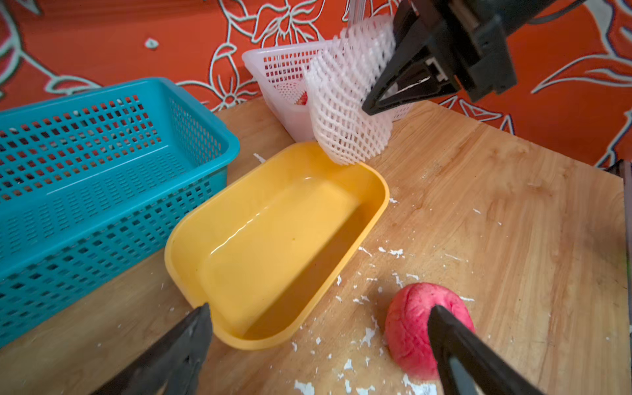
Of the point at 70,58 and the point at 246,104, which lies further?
the point at 246,104

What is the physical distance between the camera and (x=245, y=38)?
20.13 inches

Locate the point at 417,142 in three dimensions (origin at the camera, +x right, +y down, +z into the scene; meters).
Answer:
(0.206, -0.097, 0.470)

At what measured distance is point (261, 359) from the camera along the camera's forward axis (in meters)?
0.214

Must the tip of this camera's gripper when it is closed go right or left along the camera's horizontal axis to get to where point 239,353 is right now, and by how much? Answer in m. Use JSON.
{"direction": "left", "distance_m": 0.078}

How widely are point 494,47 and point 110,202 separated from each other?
461 mm

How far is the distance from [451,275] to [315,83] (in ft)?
0.874

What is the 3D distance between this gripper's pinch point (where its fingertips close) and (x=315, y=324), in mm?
163

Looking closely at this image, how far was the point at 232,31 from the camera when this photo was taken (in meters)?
0.486

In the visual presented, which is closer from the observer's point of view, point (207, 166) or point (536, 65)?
point (207, 166)

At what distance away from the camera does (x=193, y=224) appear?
0.241m

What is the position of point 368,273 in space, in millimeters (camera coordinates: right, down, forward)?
(60, 96, 276)

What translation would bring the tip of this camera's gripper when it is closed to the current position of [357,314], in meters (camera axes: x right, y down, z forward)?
(0.042, 0.077, 0.148)

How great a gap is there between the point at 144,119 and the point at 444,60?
1.426 ft

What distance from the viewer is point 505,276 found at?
282mm

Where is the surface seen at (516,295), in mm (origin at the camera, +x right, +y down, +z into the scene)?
(236, 119, 266)

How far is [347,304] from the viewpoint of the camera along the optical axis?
0.819 feet

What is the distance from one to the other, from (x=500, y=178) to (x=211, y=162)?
47.5 cm

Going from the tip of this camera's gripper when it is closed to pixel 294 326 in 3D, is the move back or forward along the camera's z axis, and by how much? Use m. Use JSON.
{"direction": "forward", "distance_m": 0.079}

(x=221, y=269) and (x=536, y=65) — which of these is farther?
(x=536, y=65)

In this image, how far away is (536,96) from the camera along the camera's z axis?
51.4cm

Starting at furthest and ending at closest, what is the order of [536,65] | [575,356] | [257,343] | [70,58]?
[536,65] > [70,58] > [575,356] > [257,343]

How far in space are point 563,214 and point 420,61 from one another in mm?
390

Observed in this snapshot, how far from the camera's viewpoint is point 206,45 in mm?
462

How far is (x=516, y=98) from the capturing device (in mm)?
541

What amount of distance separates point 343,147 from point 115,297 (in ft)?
0.959

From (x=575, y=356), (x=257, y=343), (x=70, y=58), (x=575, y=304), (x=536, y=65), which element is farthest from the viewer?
(x=536, y=65)
